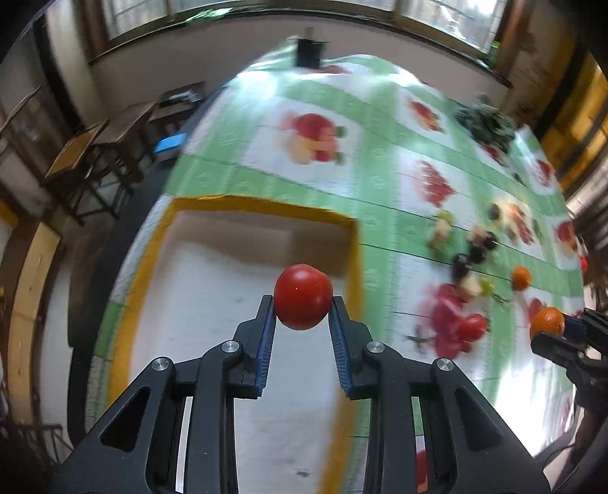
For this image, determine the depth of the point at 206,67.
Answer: It's 97.0 cm away.
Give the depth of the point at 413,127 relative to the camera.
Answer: The depth is 35.3 cm.
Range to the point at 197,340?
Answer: Estimated at 18.6 cm.
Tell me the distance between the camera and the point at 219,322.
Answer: Estimated at 19.5 cm.
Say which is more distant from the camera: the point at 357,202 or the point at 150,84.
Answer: My answer is the point at 150,84.
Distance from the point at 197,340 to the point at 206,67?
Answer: Around 144.3 cm, point to point.
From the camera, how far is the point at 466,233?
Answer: It's about 26.2 cm away.
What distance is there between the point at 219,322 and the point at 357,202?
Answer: About 20.2 cm apart.
